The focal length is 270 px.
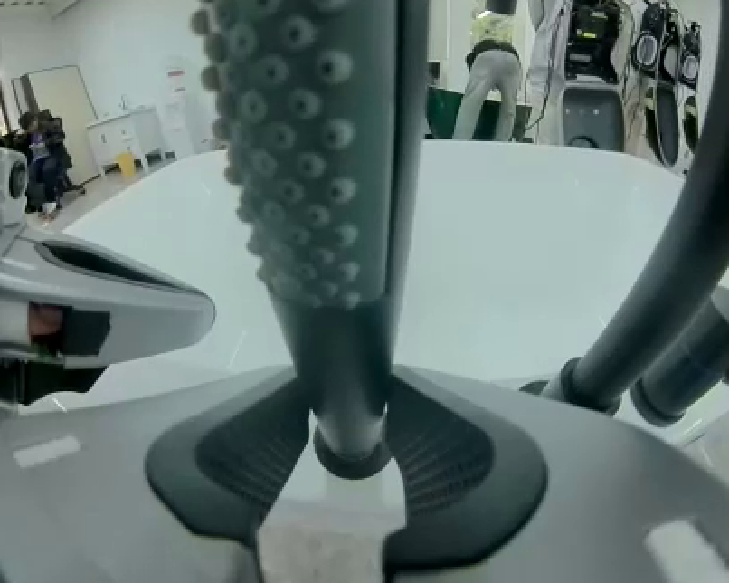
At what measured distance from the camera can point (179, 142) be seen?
8.283ft

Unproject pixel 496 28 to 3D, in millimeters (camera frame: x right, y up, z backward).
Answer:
(1585, 2876, -2061)

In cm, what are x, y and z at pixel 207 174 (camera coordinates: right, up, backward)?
(-38.3, 27.1, -56.0)

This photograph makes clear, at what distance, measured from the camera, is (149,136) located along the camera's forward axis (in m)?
2.487

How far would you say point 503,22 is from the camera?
200.1 centimetres

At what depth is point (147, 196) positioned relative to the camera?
18.43 inches

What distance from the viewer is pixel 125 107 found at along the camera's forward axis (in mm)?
2323

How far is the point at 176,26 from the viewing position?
1750 mm

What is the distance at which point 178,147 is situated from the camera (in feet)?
8.467

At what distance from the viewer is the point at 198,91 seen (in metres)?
2.300

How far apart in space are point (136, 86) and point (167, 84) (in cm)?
70.8

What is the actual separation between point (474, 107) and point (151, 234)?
233.6 cm

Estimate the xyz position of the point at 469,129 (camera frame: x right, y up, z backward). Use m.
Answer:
(0.904, 1.315, -1.959)

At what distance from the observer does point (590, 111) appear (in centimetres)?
75.3

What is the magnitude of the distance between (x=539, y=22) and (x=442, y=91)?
1421mm

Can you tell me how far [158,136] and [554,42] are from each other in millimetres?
4084
